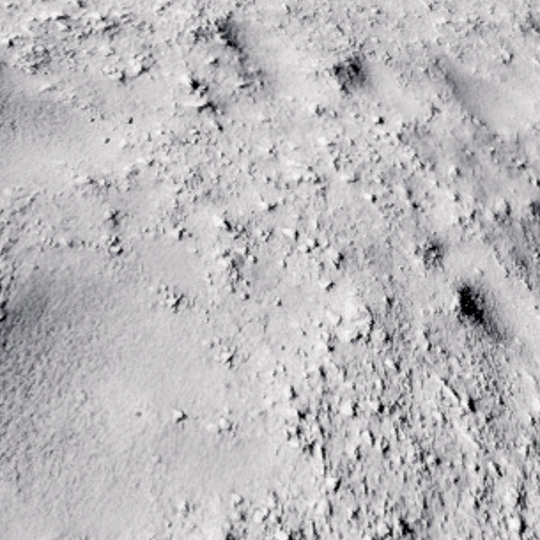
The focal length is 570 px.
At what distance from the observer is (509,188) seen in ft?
14.6

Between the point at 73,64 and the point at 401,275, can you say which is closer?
the point at 401,275

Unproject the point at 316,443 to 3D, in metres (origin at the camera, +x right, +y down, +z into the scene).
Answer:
(0.19, 0.76, 2.55)

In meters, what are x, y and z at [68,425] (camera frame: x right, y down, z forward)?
(-0.79, 0.60, 2.19)

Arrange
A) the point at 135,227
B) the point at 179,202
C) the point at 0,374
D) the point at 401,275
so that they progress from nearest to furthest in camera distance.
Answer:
the point at 0,374
the point at 135,227
the point at 179,202
the point at 401,275

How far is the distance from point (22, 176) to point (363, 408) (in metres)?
2.09

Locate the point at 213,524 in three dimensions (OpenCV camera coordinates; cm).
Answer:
(-22, 96, 217)

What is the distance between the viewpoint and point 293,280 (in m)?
3.10

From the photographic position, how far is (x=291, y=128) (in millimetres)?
3980

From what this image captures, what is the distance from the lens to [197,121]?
369 centimetres

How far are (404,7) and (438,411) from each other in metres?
4.73

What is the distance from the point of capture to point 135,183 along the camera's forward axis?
3.16 meters

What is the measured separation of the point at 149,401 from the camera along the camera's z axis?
7.82ft

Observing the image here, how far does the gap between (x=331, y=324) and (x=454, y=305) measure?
855mm

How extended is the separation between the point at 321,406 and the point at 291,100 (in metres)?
2.44

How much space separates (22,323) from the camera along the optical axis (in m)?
2.37

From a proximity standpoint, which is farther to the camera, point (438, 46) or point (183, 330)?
point (438, 46)

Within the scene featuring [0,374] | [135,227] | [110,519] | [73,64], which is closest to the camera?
[110,519]

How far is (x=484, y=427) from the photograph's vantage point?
2922 millimetres

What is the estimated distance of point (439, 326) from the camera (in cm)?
325

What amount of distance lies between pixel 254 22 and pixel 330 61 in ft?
2.42

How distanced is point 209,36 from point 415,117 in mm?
1775

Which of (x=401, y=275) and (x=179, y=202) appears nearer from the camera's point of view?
(x=179, y=202)
